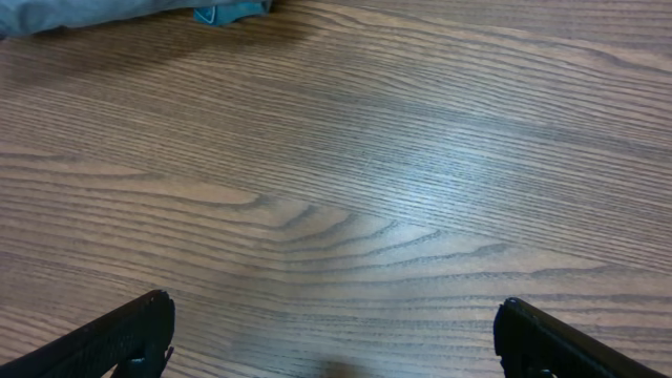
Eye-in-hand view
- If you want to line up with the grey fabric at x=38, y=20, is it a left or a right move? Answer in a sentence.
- Relative to the gripper, the grey fabric is on the left.
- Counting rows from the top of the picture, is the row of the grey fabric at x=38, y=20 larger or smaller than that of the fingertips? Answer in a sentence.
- The row number is smaller for the grey fabric at x=38, y=20.
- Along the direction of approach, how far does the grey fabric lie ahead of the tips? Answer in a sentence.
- Looking down the gripper's axis, the fingertips are behind the grey fabric by 160 mm.
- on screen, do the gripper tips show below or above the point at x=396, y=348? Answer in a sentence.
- The gripper tips appear above the point at x=396, y=348 in the photo.
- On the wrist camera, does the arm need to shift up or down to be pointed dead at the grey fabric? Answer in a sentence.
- Going by the hand-eye camera, the hand must shift toward the grey fabric up.
